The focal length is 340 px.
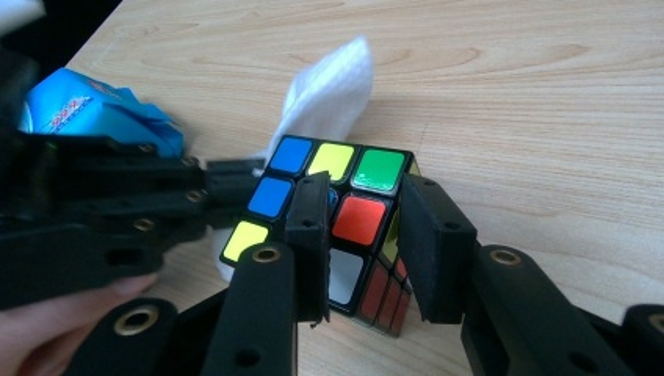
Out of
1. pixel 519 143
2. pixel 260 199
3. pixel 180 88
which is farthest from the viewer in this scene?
pixel 180 88

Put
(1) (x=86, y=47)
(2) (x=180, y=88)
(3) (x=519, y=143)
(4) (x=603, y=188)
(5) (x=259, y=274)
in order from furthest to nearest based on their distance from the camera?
(1) (x=86, y=47)
(2) (x=180, y=88)
(3) (x=519, y=143)
(4) (x=603, y=188)
(5) (x=259, y=274)

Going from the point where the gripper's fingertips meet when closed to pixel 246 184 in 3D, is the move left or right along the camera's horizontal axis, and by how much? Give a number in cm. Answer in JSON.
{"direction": "left", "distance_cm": 4.5}

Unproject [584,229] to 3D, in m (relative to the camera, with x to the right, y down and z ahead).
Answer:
(0.099, 0.016, 0.132)

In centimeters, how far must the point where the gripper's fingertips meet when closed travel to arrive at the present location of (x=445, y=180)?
7.0

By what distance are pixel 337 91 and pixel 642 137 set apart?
128 mm

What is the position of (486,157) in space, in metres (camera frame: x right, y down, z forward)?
(0.074, -0.014, 0.162)

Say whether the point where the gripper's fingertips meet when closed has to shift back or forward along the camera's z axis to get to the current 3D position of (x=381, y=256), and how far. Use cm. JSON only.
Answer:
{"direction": "back", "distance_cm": 2.2}

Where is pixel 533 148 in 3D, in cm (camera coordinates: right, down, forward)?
(9.3, -1.8, 15.6)

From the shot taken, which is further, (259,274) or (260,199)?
(260,199)

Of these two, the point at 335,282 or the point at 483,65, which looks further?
the point at 483,65

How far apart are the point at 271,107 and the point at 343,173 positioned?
160 mm

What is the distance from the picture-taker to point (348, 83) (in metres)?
0.145

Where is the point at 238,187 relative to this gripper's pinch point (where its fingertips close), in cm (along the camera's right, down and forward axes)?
(-4.8, -0.7, 3.1)

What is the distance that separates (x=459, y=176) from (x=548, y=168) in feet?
0.122

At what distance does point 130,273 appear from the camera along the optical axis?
4.68 inches

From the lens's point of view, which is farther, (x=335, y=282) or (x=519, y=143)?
(x=519, y=143)

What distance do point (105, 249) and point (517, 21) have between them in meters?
0.232

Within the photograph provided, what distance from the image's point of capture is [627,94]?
0.151 m

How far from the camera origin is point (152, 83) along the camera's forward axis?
13.21 inches

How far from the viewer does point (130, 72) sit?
37.1 cm

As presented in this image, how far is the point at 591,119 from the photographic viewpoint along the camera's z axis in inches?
5.98

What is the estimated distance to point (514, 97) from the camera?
0.172 meters

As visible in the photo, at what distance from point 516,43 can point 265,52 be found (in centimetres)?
18.7

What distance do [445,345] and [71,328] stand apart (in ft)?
0.453

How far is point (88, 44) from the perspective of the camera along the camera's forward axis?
0.478m

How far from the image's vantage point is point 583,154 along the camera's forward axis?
5.74 inches
